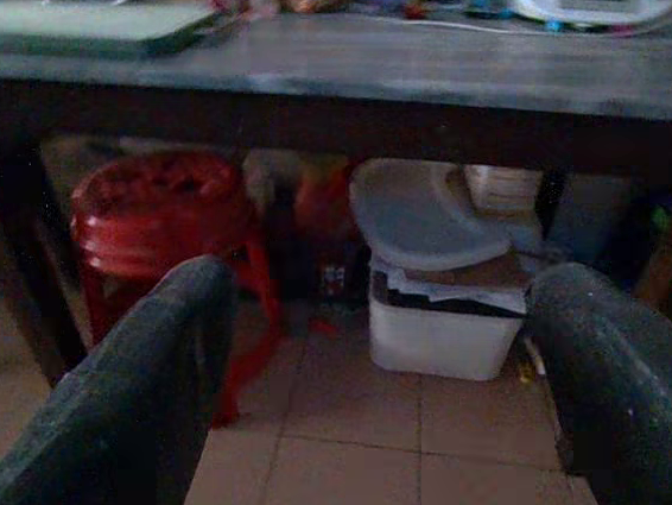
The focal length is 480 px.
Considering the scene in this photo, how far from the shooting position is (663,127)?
1.556 ft

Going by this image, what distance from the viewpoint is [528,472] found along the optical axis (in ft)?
2.888

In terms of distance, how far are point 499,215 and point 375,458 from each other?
1.856ft

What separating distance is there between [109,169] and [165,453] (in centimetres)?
86.2

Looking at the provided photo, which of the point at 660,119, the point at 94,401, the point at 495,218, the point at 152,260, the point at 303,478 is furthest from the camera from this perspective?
the point at 495,218

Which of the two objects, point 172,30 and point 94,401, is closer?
point 94,401

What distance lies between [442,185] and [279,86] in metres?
0.698

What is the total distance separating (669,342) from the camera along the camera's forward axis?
67 mm

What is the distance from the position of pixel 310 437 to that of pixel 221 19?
28.92 inches

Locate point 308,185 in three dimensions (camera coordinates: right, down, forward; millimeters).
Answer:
(-62, -148, 1078)

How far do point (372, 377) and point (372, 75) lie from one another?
0.698 m

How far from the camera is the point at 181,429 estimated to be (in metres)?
0.072

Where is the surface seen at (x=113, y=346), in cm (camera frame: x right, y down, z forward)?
(-3.2, 1.3, 6.9)

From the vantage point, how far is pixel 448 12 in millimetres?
883

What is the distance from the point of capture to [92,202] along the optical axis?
75.6 cm

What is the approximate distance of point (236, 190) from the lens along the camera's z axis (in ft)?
2.695

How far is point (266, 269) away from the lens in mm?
974

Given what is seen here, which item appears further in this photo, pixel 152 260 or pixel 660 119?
pixel 152 260

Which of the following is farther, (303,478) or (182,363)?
(303,478)

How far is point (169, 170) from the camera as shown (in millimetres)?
838

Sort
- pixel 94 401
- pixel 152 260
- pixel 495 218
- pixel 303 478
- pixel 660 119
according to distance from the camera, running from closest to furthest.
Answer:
pixel 94 401 < pixel 660 119 < pixel 152 260 < pixel 303 478 < pixel 495 218

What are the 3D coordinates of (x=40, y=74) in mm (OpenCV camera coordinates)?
(-308, -186, 510)

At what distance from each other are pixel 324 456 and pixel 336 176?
57.4 centimetres
